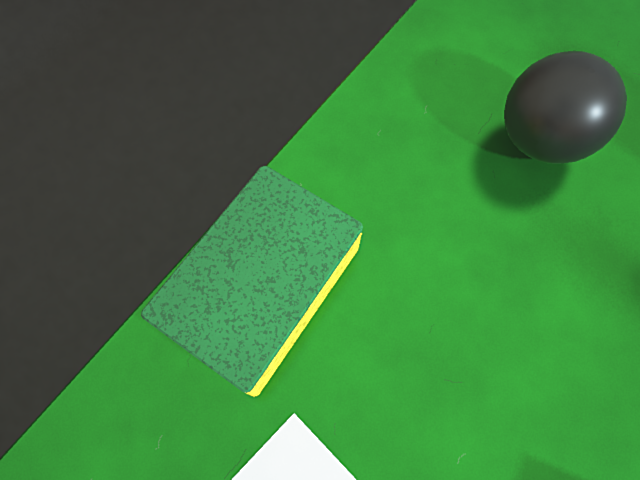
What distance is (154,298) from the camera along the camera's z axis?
23.9 cm

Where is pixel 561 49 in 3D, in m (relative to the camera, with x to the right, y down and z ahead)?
(0.181, -0.143, 0.347)

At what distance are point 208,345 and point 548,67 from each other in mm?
242

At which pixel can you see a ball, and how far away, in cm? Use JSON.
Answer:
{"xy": [565, 107], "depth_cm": 25.7}

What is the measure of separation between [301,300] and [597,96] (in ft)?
0.64

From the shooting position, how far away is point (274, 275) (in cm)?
24.4

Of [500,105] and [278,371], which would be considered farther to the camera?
[500,105]

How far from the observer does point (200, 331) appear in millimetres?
233

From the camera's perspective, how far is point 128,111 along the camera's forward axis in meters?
1.19

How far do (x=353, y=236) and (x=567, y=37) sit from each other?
0.25 m

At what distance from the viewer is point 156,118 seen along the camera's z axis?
117.7cm

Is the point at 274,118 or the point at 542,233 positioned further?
the point at 274,118

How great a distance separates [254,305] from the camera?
238mm

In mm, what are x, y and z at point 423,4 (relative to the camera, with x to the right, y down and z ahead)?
(81, -185, 364)

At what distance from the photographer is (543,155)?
281 mm

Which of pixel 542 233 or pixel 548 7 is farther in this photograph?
pixel 548 7

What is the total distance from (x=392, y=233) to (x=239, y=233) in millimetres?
97

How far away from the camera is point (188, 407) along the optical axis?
0.25m
